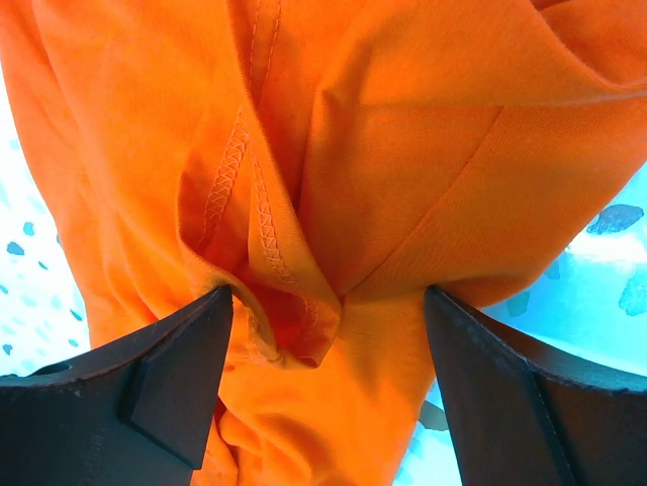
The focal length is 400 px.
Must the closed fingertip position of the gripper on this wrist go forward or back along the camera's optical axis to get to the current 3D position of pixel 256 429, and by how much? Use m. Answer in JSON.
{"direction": "forward", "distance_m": 0.046}

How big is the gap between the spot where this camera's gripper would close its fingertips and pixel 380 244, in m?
0.031

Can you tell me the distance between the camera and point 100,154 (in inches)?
5.94

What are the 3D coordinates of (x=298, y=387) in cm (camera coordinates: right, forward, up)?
(-1.5, 18.3, -6.3)

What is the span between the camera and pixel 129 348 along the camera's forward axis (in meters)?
0.087

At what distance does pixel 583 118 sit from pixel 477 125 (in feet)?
0.086

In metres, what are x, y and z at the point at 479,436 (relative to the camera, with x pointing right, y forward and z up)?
(0.036, 0.096, -0.045)

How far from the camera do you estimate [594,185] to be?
0.354 ft

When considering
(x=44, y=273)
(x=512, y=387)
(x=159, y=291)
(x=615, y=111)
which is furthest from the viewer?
(x=44, y=273)

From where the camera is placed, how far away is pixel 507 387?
8.0 cm

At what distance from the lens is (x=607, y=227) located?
11.9 centimetres

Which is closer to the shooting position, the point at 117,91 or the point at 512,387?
the point at 512,387

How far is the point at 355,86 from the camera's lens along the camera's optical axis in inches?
4.55

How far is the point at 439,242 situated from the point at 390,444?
10.4 centimetres

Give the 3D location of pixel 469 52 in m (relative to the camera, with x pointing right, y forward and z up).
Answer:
(0.035, 0.100, 0.050)

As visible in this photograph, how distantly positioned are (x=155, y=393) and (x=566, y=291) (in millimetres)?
127

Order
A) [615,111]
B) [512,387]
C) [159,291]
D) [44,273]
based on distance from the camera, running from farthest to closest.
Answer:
[44,273] > [159,291] > [615,111] > [512,387]

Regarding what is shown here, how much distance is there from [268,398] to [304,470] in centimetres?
4.4

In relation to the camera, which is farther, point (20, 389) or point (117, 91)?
point (117, 91)

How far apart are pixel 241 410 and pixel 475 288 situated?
0.128 m

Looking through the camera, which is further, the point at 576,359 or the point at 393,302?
the point at 393,302

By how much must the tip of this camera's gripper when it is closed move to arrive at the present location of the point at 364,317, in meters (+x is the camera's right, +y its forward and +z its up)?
(0.014, 0.001, -0.008)

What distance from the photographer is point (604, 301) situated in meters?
0.128

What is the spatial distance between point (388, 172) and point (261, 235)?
47mm

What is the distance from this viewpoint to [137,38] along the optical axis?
12.8 centimetres

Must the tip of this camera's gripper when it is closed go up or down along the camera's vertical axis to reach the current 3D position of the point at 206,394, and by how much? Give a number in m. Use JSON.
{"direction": "down", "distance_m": 0.025}

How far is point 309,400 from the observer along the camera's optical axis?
0.607ft
